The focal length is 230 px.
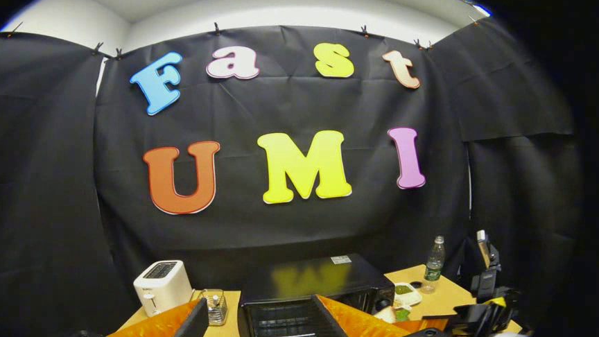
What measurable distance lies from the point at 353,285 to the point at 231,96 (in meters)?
0.818

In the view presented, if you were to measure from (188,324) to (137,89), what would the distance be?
105.8 centimetres

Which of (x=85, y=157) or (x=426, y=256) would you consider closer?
(x=85, y=157)

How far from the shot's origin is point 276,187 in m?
0.782

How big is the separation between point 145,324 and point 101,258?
0.889 meters

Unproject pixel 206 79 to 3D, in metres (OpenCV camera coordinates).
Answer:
(-0.357, -0.440, 0.801)

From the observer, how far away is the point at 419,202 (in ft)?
2.840

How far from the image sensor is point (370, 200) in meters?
0.825

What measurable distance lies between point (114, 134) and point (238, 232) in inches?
28.15

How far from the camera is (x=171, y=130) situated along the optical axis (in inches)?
29.41

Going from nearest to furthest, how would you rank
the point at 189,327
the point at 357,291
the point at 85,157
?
the point at 189,327
the point at 357,291
the point at 85,157

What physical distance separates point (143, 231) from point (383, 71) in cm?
130.4

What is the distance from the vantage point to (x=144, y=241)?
0.655m

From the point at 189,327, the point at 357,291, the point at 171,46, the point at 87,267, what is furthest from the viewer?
the point at 171,46

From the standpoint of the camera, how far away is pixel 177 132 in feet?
2.462

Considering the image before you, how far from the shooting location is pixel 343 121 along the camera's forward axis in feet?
2.886

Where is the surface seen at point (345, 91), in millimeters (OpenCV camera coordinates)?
(208, -383, 897)

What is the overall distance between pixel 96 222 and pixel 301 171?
857 mm

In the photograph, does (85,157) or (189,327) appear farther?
(85,157)

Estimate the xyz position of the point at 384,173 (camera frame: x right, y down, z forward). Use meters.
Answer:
(0.345, 0.009, 0.853)

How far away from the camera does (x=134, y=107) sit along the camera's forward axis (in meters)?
0.726

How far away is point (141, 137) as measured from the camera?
71.8cm

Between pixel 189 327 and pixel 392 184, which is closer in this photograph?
pixel 189 327
